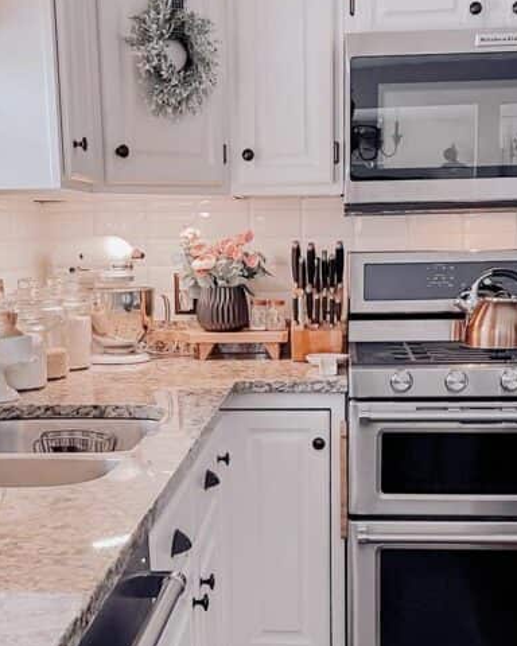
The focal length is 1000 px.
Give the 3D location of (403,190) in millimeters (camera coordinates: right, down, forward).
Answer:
(404, -365, 2858)

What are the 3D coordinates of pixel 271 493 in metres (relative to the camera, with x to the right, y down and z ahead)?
(0.04, 0.47, 2.72)

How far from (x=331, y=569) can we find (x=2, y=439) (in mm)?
1020

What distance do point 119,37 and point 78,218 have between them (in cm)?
68

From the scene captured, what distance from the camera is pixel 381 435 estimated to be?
2.62m

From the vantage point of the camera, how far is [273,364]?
9.67 ft

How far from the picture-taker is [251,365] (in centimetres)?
292

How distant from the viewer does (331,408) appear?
2687 mm

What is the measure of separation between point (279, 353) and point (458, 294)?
0.59 m

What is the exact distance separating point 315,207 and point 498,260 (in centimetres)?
61

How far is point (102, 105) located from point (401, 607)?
1.60 meters

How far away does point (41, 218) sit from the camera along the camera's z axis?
3.29 meters

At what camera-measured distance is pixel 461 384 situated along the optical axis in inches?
101

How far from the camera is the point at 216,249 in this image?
307 centimetres

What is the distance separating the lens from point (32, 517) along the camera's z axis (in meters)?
1.33

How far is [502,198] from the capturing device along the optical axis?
2.83 metres

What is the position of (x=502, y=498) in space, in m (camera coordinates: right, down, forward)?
(0.64, 0.46, 2.59)

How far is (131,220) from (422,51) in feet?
3.51
